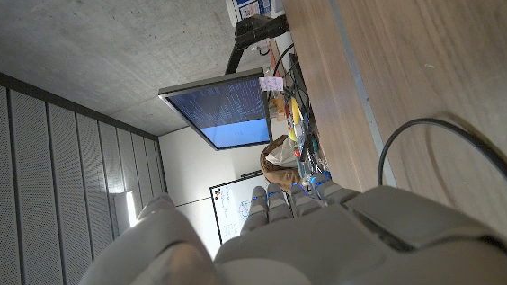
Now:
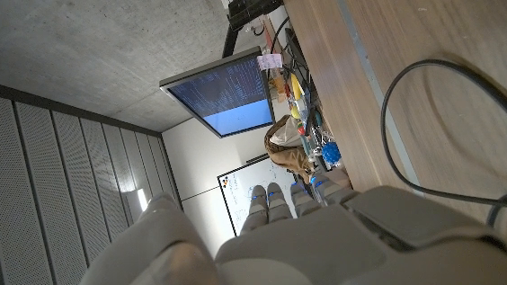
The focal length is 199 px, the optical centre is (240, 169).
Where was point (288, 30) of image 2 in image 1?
[292, 55]
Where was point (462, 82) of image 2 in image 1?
[469, 149]
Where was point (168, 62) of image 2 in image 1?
[172, 69]
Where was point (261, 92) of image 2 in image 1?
[260, 111]
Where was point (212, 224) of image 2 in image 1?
[201, 235]
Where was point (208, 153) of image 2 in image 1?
[203, 163]
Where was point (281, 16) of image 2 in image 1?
[287, 41]
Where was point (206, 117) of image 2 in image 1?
[203, 129]
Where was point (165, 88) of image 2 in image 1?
[164, 97]
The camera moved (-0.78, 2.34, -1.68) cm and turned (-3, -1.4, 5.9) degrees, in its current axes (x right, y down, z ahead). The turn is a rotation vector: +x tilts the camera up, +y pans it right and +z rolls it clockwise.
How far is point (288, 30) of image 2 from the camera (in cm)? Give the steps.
Same point in image 1: (292, 55)
Lens distortion: small, but non-square pixels can throw off triangulation
Depth by eye ≈ 72.0 cm
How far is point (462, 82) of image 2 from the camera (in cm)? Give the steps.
Same point in image 1: (469, 149)
Lens distortion: small, but non-square pixels can throw off triangulation
Depth by eye ≈ 14.5 cm
